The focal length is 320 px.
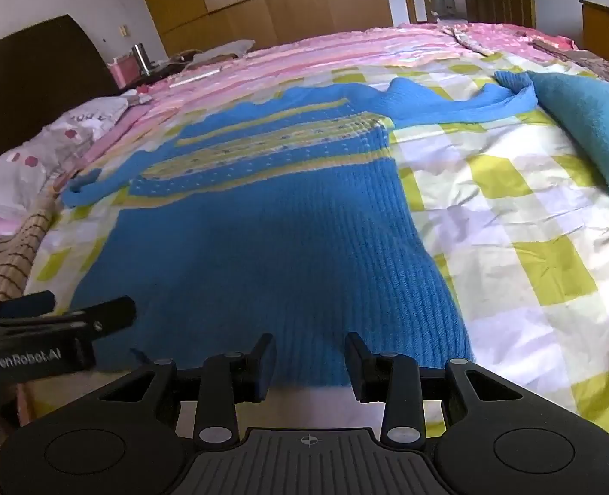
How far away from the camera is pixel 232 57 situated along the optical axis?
1.284 metres

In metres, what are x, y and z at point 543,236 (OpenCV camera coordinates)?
(0.182, -0.011, 0.196)

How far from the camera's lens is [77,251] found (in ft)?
1.155

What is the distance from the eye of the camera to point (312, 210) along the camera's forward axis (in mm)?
259

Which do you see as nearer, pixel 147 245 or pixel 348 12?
pixel 147 245

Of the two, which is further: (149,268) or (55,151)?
(55,151)

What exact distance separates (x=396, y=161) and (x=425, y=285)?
16.0 centimetres

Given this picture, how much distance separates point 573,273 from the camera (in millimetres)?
166

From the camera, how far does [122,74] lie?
1275 millimetres

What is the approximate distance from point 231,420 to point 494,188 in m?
0.274

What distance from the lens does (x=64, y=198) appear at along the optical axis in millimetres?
423

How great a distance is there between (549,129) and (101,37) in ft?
6.776

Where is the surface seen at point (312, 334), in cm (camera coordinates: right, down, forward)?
(0.5, 5.1, 18.2)

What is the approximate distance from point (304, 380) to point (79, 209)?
48.0 cm

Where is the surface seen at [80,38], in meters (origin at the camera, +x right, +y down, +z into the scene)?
(-1.071, -1.021, 1.003)

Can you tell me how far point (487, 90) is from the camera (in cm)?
34.2

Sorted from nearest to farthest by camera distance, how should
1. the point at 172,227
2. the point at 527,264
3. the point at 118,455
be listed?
the point at 118,455, the point at 527,264, the point at 172,227

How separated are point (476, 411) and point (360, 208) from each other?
0.654ft

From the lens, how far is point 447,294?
6.67 inches

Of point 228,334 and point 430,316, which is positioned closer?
point 430,316

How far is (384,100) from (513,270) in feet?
0.906

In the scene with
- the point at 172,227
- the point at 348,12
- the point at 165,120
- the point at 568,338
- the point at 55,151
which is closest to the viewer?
the point at 568,338

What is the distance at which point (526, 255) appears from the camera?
0.189 metres
